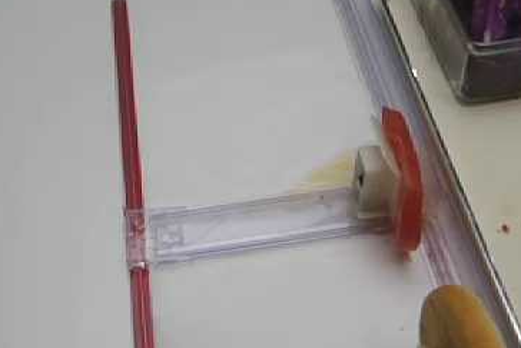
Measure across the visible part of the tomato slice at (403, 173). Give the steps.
Real size ≈ 8.0 cm
Opposite edges: (396, 111), (413, 251)
Size in the image = √((413 - 396)² + (251 - 111)²) = 141 px
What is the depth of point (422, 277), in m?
0.39
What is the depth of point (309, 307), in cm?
38.0
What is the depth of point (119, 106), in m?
0.47
